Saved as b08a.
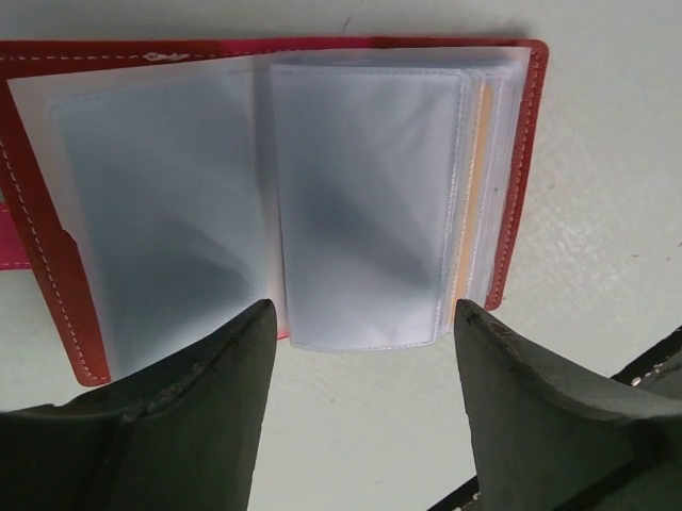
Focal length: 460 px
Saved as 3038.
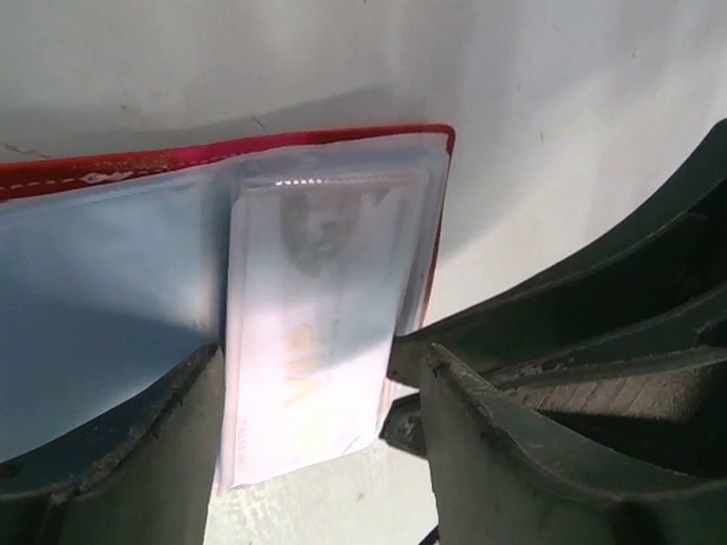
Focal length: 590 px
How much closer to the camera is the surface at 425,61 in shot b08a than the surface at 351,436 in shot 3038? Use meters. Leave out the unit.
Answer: 0.058
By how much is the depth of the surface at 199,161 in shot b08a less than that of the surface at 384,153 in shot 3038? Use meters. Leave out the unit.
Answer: 0.029
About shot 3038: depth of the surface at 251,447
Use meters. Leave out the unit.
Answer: 0.163
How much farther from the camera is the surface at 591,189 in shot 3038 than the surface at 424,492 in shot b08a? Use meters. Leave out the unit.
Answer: 0.048
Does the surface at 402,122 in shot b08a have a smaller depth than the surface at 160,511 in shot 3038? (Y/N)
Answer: N
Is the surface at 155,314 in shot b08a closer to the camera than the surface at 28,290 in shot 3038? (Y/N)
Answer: N
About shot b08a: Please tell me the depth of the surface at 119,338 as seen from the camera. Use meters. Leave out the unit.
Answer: 0.147
